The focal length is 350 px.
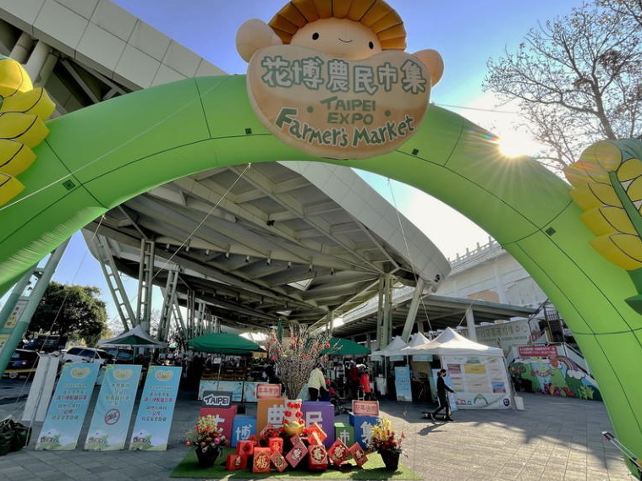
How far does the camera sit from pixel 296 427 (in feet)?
18.1

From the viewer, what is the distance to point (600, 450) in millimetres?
6876

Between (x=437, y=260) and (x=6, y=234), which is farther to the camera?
(x=437, y=260)

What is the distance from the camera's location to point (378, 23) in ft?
12.4

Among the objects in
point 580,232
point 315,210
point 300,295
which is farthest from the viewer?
point 300,295

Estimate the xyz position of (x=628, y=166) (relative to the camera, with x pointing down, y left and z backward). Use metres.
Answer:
(-0.82, -3.35, -3.97)

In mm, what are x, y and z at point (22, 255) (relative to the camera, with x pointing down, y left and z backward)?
(147, 3017, -3381)

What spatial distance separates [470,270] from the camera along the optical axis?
42116mm

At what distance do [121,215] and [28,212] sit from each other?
1439 centimetres

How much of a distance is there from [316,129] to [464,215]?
239 cm

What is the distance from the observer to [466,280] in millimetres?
42769

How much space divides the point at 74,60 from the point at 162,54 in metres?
2.13

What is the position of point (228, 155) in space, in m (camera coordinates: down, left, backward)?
(-1.00, 1.08, -3.96)

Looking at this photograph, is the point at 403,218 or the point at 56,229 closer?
the point at 56,229

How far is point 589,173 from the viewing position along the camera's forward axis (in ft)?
13.5

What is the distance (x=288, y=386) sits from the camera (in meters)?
7.79

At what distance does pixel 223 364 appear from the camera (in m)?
19.0

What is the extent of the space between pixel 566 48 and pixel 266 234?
13.7 meters

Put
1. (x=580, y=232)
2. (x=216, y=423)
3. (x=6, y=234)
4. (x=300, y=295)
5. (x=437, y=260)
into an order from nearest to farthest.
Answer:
(x=6, y=234) < (x=580, y=232) < (x=216, y=423) < (x=437, y=260) < (x=300, y=295)

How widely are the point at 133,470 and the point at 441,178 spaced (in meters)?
5.89

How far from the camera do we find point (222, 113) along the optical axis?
3727 millimetres

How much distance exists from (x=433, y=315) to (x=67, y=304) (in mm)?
35843

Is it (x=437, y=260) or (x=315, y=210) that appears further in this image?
(x=437, y=260)
